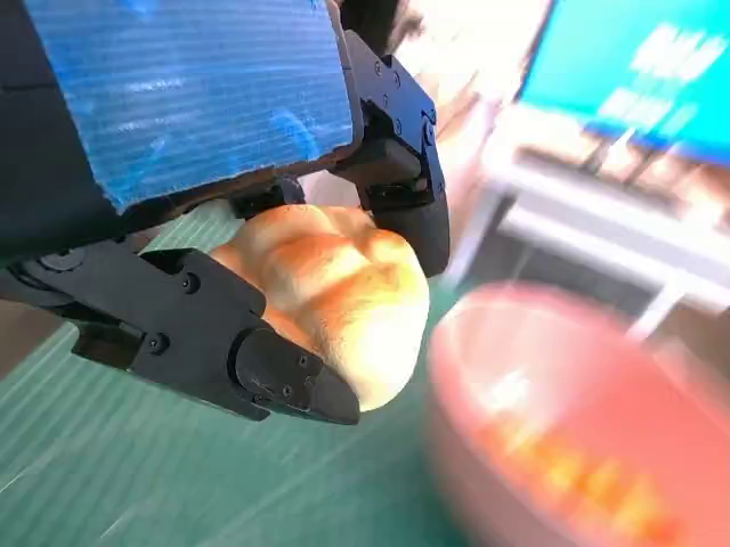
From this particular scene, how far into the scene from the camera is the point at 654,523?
0.216m

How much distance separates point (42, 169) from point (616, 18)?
111.5 centimetres

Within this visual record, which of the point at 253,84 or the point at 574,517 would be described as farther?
the point at 574,517

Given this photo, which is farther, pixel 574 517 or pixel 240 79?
pixel 574 517

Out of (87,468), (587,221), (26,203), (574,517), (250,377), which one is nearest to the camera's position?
(26,203)

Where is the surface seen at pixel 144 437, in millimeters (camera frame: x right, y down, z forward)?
(-124, 91, 251)

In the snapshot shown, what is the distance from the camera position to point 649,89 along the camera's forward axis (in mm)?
961

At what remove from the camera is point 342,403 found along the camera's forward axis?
0.380 feet

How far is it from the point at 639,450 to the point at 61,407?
342 mm

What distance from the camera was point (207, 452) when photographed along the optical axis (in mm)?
255

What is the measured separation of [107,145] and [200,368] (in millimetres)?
45

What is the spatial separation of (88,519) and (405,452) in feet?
0.599

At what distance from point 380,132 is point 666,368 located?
271 mm

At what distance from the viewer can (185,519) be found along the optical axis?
22.1 centimetres

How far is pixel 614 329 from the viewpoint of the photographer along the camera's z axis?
12.17 inches

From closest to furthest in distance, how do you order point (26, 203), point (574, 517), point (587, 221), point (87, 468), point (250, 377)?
point (26, 203)
point (250, 377)
point (574, 517)
point (87, 468)
point (587, 221)

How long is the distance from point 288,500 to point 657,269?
1.056 m

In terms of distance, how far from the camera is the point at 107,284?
2.72 inches

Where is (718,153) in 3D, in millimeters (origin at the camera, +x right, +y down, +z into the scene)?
(825, -287, 1030)

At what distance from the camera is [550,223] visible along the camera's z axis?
999 mm

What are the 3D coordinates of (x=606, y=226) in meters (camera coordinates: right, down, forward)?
(0.538, -0.112, 0.985)

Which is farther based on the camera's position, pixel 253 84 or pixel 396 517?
pixel 396 517

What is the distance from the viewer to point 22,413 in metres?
0.240
